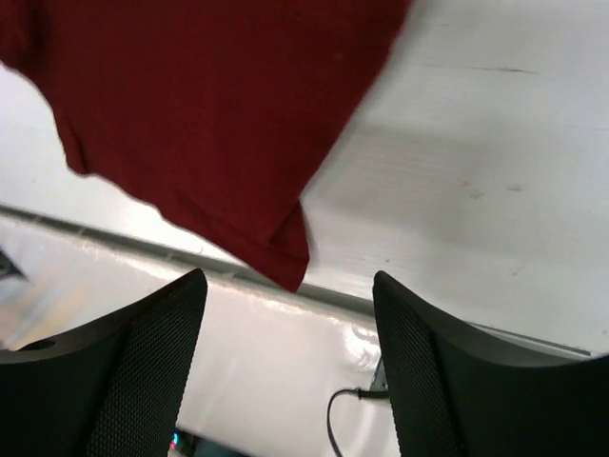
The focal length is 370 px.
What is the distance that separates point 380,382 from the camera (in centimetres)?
32.4

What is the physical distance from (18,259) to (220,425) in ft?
1.27

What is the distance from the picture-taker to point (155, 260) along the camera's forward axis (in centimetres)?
30.7

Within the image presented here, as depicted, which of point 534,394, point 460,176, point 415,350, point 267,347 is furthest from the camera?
point 267,347

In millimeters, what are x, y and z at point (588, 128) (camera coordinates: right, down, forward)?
(103, -39, 134)

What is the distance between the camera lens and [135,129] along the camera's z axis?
206 millimetres

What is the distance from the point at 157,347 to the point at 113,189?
195mm

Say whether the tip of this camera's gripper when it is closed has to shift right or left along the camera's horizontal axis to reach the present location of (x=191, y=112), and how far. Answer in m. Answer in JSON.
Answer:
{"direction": "left", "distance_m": 0.050}

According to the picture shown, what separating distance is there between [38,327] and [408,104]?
2.149 ft

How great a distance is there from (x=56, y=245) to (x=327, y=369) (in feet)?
0.91

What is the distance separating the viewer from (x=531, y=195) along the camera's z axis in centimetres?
16.0

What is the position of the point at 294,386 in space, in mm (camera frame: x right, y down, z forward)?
(-11, 163, 398)

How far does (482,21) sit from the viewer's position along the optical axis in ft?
0.40

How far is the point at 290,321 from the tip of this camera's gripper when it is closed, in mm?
159

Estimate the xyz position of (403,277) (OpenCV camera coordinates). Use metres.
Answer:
(0.060, 0.026, 0.224)

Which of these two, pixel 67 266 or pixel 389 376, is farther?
pixel 67 266

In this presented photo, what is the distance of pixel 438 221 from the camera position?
0.19 metres

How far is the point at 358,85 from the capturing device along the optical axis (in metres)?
0.15

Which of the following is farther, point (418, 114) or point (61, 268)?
point (61, 268)

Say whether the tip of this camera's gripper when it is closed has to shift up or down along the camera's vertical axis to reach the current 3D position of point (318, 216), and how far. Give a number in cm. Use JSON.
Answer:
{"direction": "up", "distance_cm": 2.7}

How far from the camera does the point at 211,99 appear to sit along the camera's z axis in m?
0.18

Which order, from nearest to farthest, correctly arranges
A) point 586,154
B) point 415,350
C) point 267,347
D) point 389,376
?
point 415,350, point 389,376, point 586,154, point 267,347

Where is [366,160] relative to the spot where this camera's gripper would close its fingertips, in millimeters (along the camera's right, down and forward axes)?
(35, -51, 25)

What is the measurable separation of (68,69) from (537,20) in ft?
0.70

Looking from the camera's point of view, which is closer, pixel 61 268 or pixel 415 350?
pixel 415 350

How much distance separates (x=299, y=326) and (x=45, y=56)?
23.8cm

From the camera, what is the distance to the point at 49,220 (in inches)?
12.88
